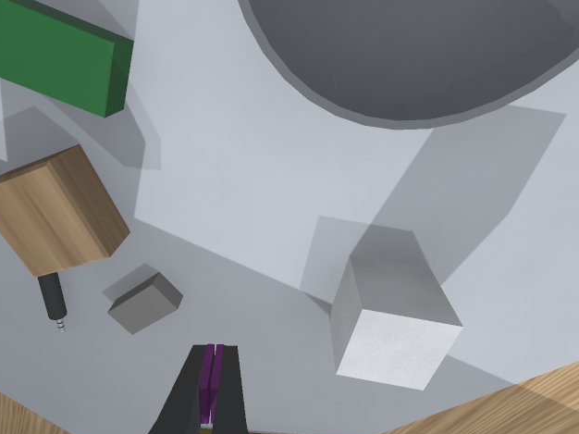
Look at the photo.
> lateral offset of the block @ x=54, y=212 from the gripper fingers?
7.2 cm to the left
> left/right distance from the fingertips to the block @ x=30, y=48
6.7 cm to the left
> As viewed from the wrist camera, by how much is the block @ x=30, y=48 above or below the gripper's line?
9.5 cm up
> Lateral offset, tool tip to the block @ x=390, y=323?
6.7 cm to the right
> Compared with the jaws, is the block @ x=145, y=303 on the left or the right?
left
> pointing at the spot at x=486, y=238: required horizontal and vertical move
11.8 cm to the right / 2.0 cm up
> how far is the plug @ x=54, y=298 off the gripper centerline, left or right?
10.0 cm to the left
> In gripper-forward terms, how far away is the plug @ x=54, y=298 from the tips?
8.1 cm
